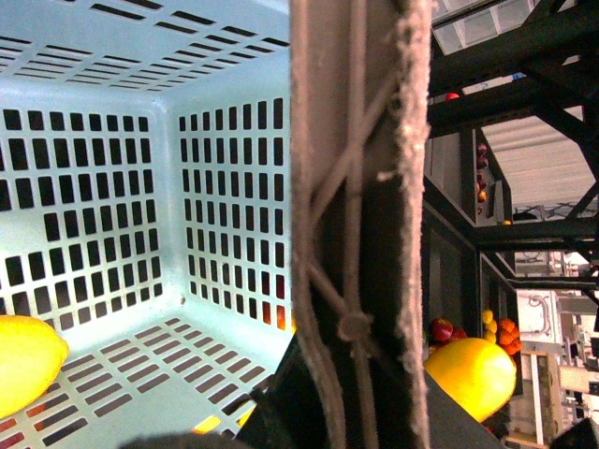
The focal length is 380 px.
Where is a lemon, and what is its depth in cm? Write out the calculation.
Location: (34, 353)
Edge pixels: (34, 318), (34, 400)
Size in pixels = 400 - 318 = 82 px
Actual size ≈ 5.6 cm
Distance from the camera = focal length · actual size / size in pixels = 380 · 5.6 / 82 = 26.0 cm
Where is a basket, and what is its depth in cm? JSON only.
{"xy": [144, 119], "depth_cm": 33.0}
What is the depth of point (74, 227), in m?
0.300
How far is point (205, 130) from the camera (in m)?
0.317
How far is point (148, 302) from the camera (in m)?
0.358
